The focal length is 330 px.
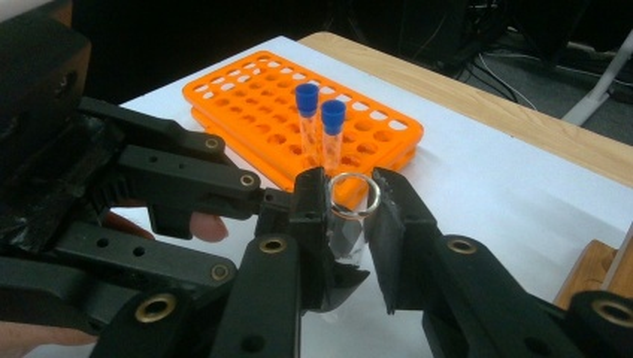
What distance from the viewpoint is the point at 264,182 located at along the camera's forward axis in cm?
32.1

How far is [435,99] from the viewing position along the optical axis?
1.437 feet

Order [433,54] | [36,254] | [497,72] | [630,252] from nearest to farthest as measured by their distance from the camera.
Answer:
[36,254], [630,252], [433,54], [497,72]

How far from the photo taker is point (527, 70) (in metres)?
1.609

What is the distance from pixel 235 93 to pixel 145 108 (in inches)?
6.11

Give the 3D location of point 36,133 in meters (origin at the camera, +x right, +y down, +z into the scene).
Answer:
(-0.082, -0.013, 0.095)

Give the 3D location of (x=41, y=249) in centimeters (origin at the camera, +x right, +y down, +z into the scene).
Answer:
(-7.2, 1.9, 8.5)

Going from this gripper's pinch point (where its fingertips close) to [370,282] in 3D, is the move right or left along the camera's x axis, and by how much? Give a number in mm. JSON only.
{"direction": "right", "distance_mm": 33}

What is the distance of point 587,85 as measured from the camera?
1.491 meters

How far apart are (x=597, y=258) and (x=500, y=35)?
197.5cm

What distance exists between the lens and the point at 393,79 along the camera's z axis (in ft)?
1.565

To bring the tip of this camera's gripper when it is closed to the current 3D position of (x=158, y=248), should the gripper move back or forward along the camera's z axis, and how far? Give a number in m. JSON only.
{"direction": "back", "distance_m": 0.018}

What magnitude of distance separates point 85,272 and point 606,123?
1743 millimetres

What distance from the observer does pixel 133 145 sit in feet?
0.415

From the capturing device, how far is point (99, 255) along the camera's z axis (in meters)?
0.088

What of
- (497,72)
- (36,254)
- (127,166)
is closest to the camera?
(36,254)

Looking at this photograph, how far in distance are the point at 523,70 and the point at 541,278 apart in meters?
1.737

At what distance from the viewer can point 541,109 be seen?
139.7cm

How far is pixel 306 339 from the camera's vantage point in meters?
0.219

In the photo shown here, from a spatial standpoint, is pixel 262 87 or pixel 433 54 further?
pixel 433 54

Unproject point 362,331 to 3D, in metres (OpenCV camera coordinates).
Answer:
(0.031, 0.105, 0.221)

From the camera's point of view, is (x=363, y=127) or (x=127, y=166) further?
(x=363, y=127)

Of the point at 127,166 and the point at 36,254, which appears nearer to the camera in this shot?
the point at 36,254

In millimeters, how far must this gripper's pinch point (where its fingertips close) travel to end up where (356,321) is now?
148

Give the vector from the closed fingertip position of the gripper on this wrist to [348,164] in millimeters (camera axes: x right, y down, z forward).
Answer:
(18, -18, 160)

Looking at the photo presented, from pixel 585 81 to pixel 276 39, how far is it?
166.8 centimetres
